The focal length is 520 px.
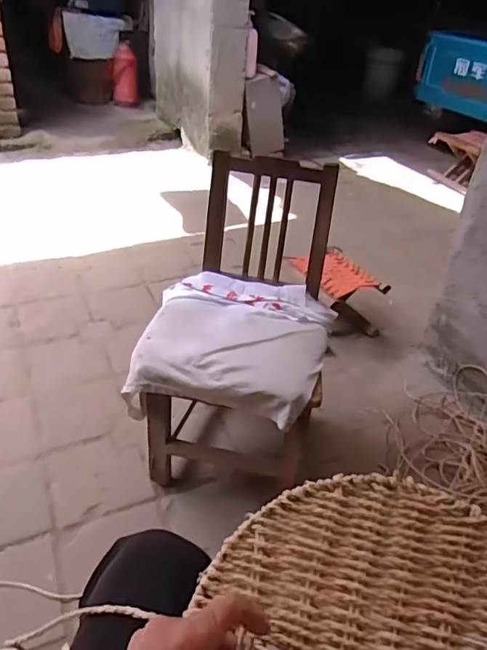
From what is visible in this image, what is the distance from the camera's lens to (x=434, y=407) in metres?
1.385

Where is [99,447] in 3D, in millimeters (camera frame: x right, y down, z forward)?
(-331, 281, 1193)

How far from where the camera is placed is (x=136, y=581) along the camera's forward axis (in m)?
0.433

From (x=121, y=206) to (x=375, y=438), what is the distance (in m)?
1.739

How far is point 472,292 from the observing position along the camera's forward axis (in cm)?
133.1

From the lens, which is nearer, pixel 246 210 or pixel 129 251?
pixel 129 251

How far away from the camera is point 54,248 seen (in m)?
2.345

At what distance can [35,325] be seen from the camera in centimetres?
155.4

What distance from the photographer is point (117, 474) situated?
3.701 feet

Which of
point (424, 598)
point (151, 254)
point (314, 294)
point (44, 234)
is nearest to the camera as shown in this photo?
point (424, 598)

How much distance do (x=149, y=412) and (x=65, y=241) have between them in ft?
5.287

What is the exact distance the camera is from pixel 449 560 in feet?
1.276

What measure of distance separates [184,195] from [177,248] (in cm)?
53.4

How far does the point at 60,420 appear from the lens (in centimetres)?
124.8

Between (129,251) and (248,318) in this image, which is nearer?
(248,318)

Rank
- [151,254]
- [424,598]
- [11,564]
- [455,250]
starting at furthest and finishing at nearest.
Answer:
[151,254], [455,250], [11,564], [424,598]

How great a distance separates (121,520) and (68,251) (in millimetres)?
1584

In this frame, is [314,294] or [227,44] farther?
[227,44]

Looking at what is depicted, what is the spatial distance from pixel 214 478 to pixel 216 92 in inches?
83.54

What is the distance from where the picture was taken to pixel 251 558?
405 mm

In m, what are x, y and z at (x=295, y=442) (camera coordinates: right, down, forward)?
(0.095, 0.214, 0.948)

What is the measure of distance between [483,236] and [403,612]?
3.548 feet

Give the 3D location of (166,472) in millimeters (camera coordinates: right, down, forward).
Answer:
(-163, 310, 1092)
